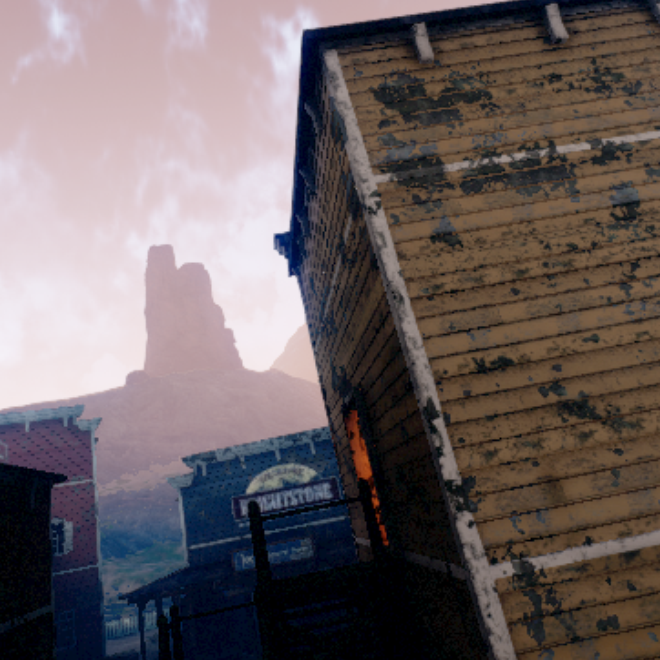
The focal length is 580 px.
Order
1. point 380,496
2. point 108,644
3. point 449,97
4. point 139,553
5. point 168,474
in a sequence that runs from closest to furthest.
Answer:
point 449,97 < point 380,496 < point 108,644 < point 139,553 < point 168,474

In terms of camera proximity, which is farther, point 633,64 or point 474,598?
point 633,64

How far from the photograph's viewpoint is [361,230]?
6.96m

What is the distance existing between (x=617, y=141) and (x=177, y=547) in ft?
200

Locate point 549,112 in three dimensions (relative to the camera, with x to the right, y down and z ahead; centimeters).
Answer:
(264, -268, 708)

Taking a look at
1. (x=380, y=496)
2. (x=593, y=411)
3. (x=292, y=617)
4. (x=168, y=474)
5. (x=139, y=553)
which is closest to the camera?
(x=593, y=411)

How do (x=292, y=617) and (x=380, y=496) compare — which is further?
(x=292, y=617)

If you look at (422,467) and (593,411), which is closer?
(593,411)

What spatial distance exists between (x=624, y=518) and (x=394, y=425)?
2453mm

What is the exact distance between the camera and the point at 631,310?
6422 millimetres

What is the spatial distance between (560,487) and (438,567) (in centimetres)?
163

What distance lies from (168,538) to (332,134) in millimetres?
62758

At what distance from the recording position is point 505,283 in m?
6.39

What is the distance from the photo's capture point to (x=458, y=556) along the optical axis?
5.91 m

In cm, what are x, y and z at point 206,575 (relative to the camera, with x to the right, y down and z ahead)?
(-536, 1019, 2613)

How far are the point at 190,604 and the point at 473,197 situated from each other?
24026mm

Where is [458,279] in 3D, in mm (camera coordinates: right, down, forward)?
(1336, -573, 6342)

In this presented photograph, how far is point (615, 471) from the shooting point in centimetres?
595

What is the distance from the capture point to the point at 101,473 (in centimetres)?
7762

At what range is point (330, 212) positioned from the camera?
869cm

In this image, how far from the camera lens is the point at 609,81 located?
7.28 m

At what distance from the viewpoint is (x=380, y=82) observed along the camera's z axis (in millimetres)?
6999

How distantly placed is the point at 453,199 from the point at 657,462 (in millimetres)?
3178
